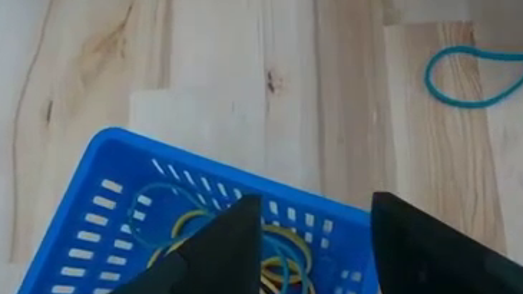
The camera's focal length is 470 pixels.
**I need the approach-axis distance from the fingertips to the blue basket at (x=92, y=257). Measure in cm.**
6.1 cm

**in gripper-cam coordinates, is the blue basket an up move or a down move?**
down

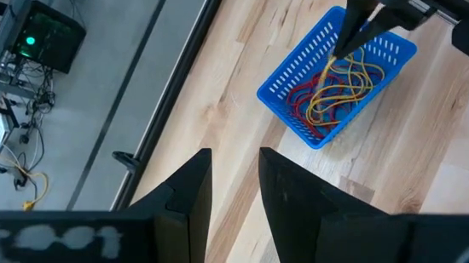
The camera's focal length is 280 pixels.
**I need the approach-axis distance from the fingertips to the blue basket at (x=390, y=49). Measure in cm.**
22.9 cm

**in gripper-cam coordinates, is the blue basket an up move or a down move?**
up

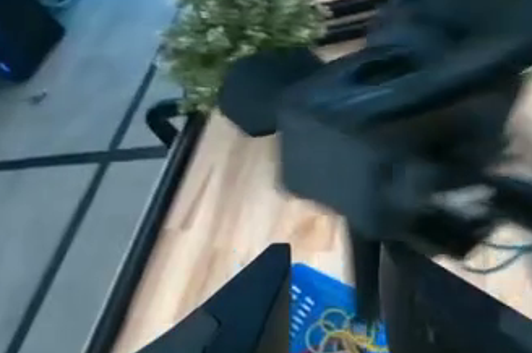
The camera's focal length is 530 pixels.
**I need the approach-axis distance from the fingertips to the blue basket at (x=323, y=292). Measure in cm.**
32.0 cm

**in gripper-cam coordinates, is the blue basket an up move or a down move?**
down

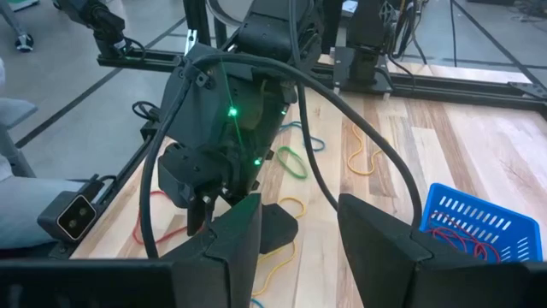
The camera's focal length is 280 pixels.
**I need the approach-axis distance from the fingertips to the blue basket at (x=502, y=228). Measure in cm.**
18.4 cm

**in gripper-cam coordinates, is the blue basket an up move or a down move?**
down

